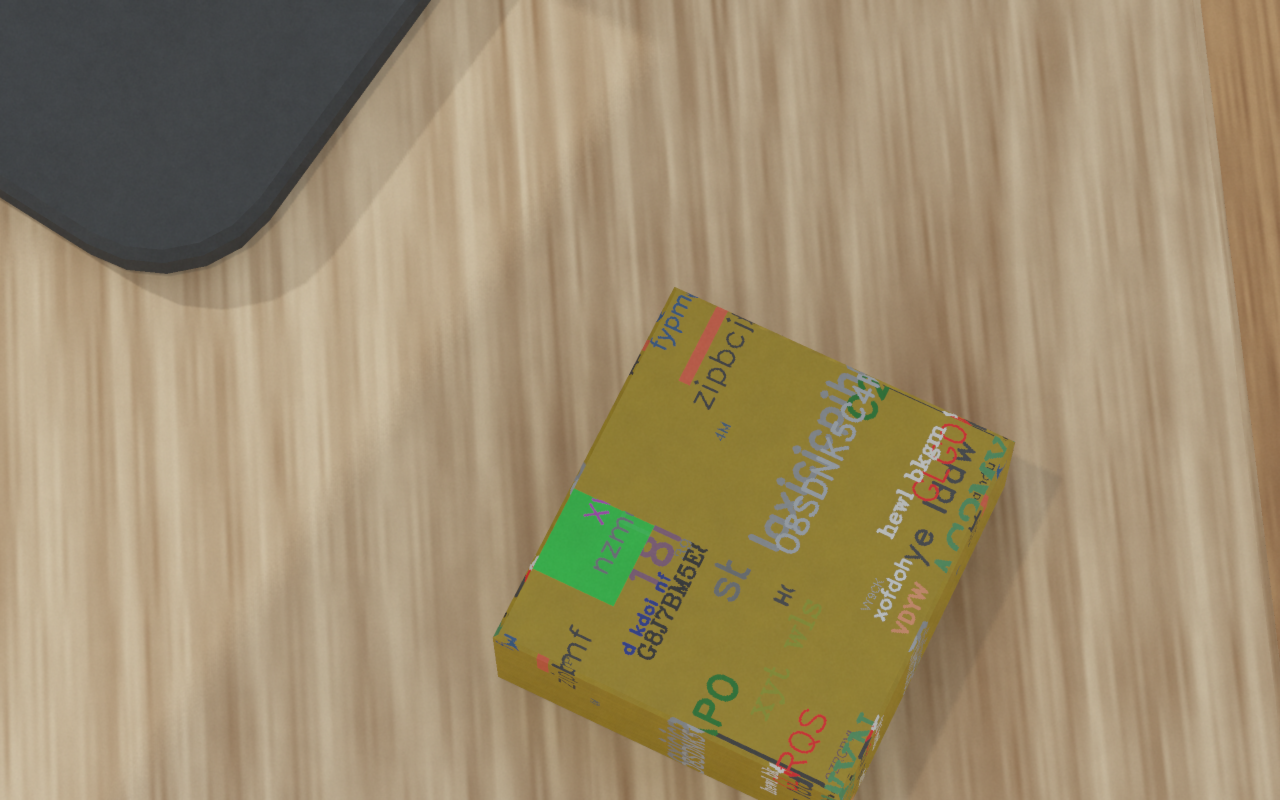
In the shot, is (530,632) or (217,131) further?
(217,131)

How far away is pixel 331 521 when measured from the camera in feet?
2.754

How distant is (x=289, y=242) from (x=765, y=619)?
129 millimetres

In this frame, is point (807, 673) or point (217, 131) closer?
point (807, 673)

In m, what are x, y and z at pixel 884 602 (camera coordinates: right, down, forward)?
(0.045, 0.037, 0.803)

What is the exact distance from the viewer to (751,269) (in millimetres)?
856

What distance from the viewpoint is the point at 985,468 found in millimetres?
812

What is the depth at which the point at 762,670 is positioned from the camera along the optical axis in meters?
0.799

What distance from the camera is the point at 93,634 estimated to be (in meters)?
0.832

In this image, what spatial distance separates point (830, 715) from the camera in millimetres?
796

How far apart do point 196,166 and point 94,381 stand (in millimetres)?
47

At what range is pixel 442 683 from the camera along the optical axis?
82.9 cm

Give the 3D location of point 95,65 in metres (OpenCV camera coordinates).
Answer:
(-0.108, -0.066, 0.860)

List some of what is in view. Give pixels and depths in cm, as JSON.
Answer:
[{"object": "box", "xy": [752, 557], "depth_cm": 80.6}]

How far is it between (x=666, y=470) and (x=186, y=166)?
0.387 feet

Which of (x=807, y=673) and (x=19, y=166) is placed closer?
(x=807, y=673)

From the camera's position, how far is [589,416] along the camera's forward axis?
84.6 centimetres

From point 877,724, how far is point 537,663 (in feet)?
0.209
